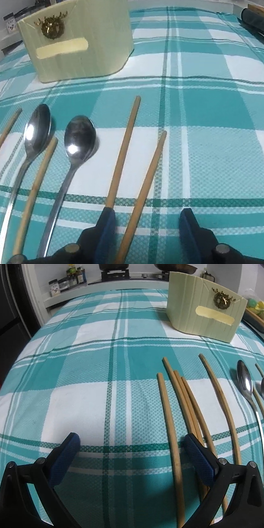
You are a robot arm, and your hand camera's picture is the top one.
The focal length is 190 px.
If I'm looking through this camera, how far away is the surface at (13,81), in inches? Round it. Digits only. 14
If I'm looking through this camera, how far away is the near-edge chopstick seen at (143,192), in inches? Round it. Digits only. 5
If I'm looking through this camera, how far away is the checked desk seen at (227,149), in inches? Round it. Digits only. 6
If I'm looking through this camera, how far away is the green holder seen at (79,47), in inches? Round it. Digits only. 10
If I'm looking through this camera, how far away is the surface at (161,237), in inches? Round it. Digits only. 4
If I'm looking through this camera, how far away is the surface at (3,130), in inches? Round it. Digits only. 9
